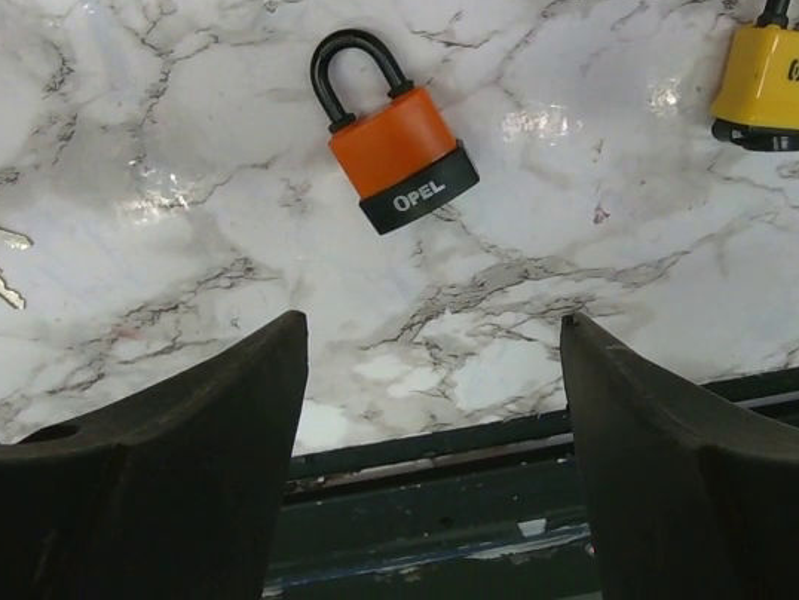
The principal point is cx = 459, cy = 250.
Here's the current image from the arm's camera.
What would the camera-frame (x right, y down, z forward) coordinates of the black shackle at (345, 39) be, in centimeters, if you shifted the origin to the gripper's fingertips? -3.5, -9.5, 5.9
